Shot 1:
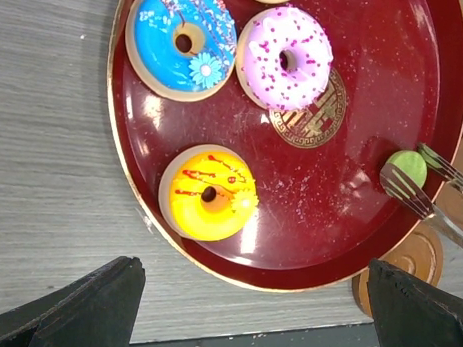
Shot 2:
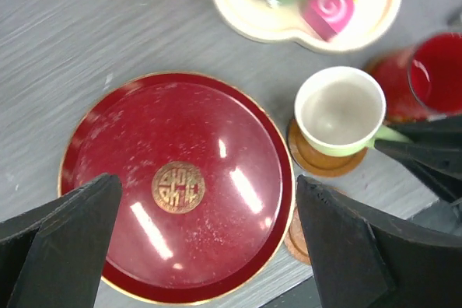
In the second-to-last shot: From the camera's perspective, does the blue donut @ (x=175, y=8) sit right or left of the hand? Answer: left
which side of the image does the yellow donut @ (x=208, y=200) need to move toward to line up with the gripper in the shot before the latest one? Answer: right
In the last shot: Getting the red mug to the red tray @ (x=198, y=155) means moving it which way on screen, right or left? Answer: left
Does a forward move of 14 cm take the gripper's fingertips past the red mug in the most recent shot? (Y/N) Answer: N
